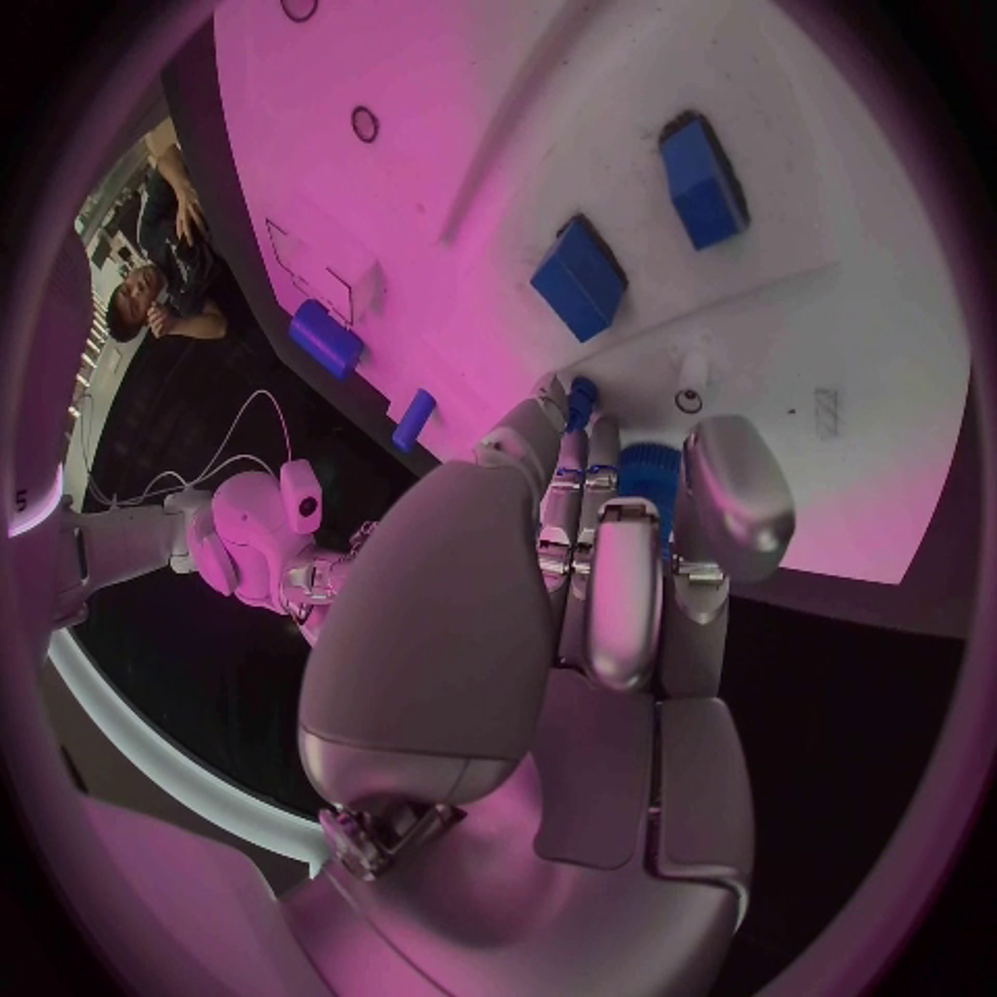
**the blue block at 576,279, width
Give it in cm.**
2.1 cm wide.

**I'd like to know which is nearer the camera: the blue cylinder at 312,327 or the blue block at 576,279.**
That's the blue block.

